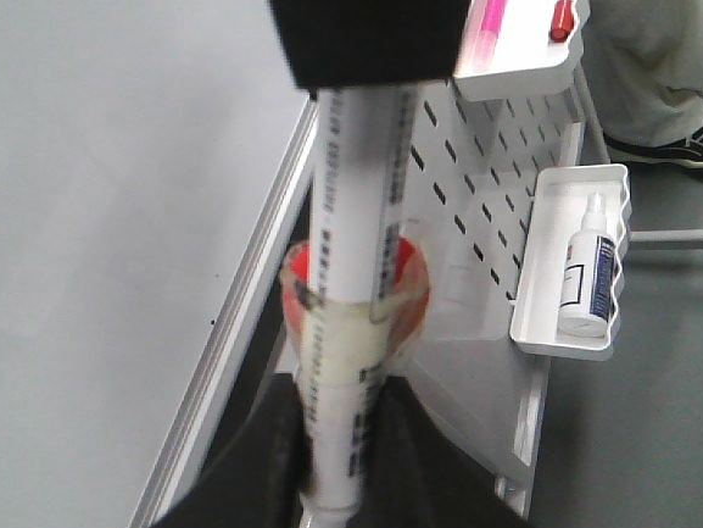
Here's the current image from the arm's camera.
Query: What's the depth to point (489, 340)? Give it in centimeters. Roughly is fine. Write numbers in words.
Result: Fifty-three centimetres
Query: Which is more close to camera, point (690, 78) or point (570, 194)?
Result: Point (570, 194)
Query: Point (310, 399) — depth? Give it in centimeters. Roughly is fine. Write numbers in words.
Result: Eleven centimetres
Query: Please report the distance between the lens and point (551, 526). Give it in centimeters. Roughly is fine. Write numbers in words.
Result: Ninety-five centimetres
